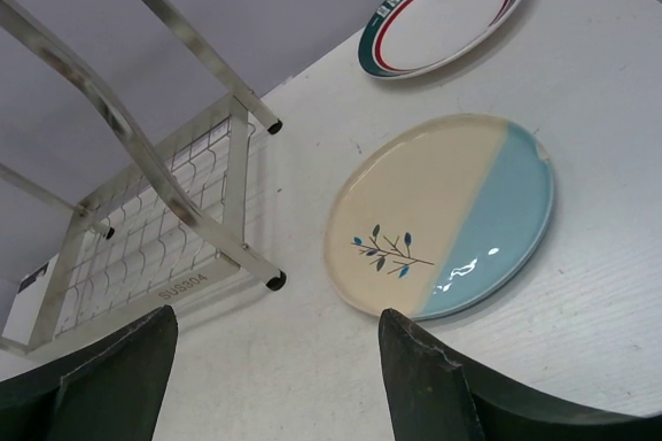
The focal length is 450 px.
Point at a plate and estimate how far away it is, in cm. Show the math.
Location: (441, 216)
Endpoints: (334, 284), (545, 152)
Size in the image = sqrt((545 - 334)^2 + (284 - 152)^2) = 249 px
Actual size ≈ 20.5 cm
Distance from the camera = focal length * actual size / size in the image = 450 * 20.5 / 249 = 37.0 cm
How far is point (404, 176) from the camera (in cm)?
43.9
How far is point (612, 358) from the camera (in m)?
0.267
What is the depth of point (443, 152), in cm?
42.4
